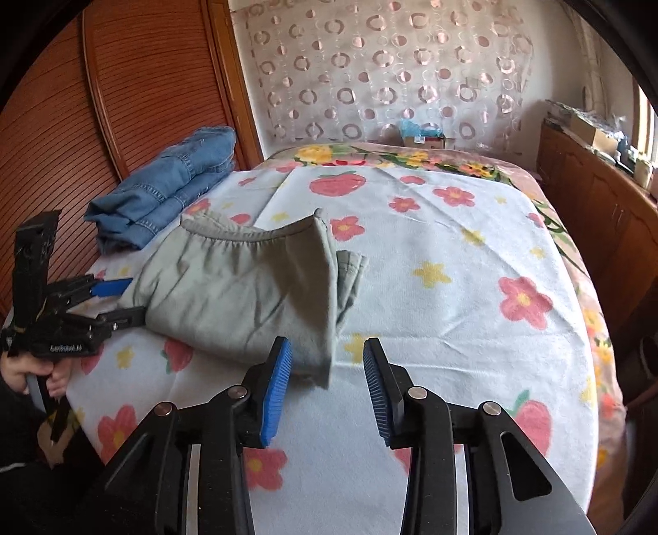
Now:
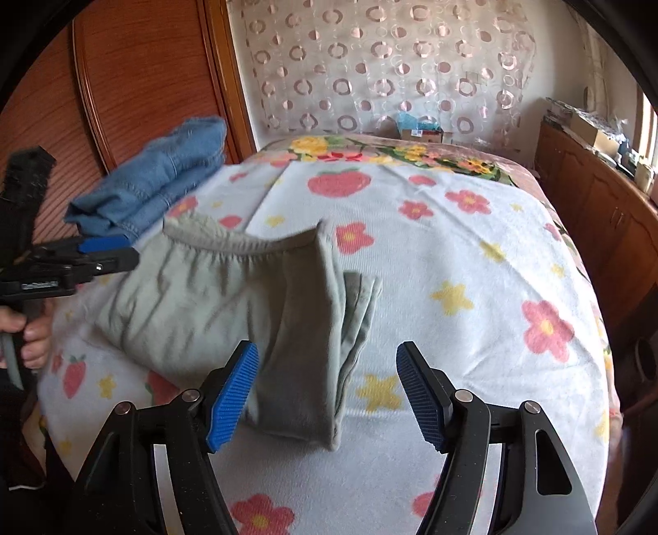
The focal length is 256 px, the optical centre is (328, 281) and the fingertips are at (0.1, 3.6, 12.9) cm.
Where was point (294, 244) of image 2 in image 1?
[295, 229]
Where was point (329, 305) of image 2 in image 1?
[326, 276]
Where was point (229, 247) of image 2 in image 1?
[240, 236]
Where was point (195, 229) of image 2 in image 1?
[210, 223]
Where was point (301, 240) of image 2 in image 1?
[300, 225]
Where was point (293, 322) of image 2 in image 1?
[293, 290]
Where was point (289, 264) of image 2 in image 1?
[290, 244]
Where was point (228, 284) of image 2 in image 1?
[239, 264]
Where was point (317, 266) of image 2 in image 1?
[314, 244]
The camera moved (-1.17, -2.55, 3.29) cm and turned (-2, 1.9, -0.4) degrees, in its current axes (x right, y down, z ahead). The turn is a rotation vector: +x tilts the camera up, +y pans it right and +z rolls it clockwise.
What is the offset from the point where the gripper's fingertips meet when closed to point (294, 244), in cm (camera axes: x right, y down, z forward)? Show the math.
In image 1: (295, 229)
Lens distortion: small
Without the rotation = (295, 229) rotated by (2, -1.9, 0.4) degrees = (286, 219)
Parallax in y = 219 − 244 = -25 px
Pixels from centre = 219 − 281 = -62 px
Depth = (focal length × move down − pixels from centre × move ahead) ÷ parallax = (256 × (-2.55) − (-62) × 3.29) ÷ (-25) = (-652.8 − (-203.98)) ÷ (-25) = -448.82 ÷ (-25) = 18.0 cm
Right of the camera = (x − centre x) × depth ÷ focal length = (294 − 328) × 18.0 ÷ 256 = -2.4 cm
Down from the camera = (y − centre y) × depth ÷ focal length = (244 − 281) × 18.0 ÷ 256 = -2.6 cm
Offset = (right, down, depth) − fingertips = (-2.4, -2.6, 18.0) − (0.1, 3.6, 12.9) = (-2.5, -6.2, 5.1) cm
Between the fingers? no
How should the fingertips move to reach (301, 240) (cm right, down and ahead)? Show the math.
In image 1: (300, 225)
Lens distortion: small
Without the rotation = (300, 225) rotated by (2, -1.9, 0.4) degrees = (292, 215)
Parallax in y = 215 − 240 = -25 px
Pixels from centre = 215 − 281 = -66 px
Depth = (focal length × move down − pixels from centre × move ahead) ÷ parallax = (256 × (-2.55) − (-66) × 3.29) ÷ (-25) = (-652.8 − (-217.14)) ÷ (-25) = -435.66 ÷ (-25) = 17.4 cm
Right of the camera = (x − centre x) × depth ÷ focal length = (301 − 328) × 17.4 ÷ 256 = -1.8 cm
Down from the camera = (y − centre y) × depth ÷ focal length = (240 − 281) × 17.4 ÷ 256 = -2.8 cm
Offset = (right, down, depth) − fingertips = (-1.8, -2.8, 17.4) − (0.1, 3.6, 12.9) = (-1.9, -6.4, 4.5) cm
Between the fingers? no
